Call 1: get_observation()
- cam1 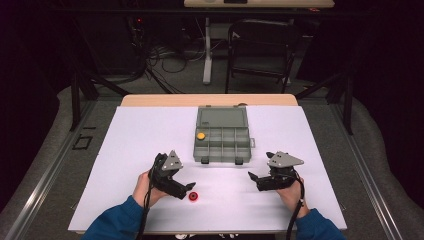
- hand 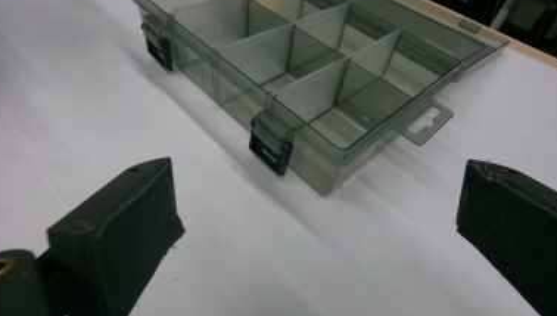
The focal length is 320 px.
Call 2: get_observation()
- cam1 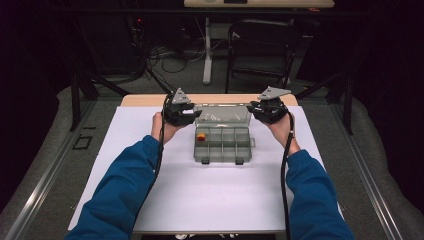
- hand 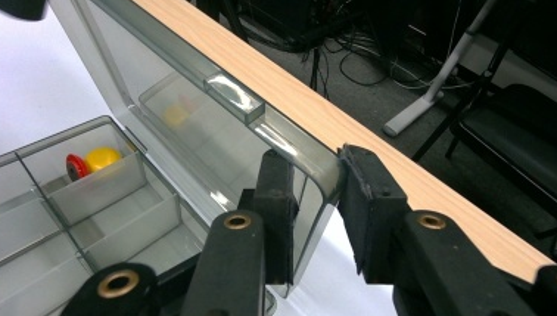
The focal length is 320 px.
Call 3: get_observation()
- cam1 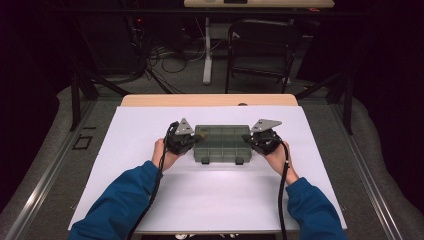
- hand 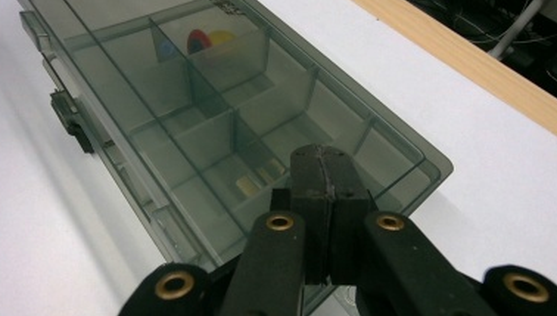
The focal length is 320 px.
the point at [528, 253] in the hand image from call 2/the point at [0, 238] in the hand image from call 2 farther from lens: The point at [528, 253] in the hand image from call 2
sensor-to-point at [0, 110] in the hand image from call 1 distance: 19.4 cm
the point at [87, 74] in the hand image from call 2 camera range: 34.7 cm
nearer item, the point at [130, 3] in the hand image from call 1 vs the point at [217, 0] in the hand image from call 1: The point at [217, 0] in the hand image from call 1
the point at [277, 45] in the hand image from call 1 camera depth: 21.6 cm
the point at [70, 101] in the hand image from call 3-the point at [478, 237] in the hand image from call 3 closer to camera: The point at [70, 101] in the hand image from call 3
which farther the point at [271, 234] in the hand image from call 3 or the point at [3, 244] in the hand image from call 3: The point at [3, 244] in the hand image from call 3
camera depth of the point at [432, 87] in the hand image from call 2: 149.3 cm
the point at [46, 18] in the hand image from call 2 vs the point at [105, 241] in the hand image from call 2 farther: The point at [46, 18] in the hand image from call 2
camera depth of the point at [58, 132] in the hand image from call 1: 18.7 cm
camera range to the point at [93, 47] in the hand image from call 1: 24.3 cm
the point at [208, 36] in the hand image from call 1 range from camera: 23.3 cm
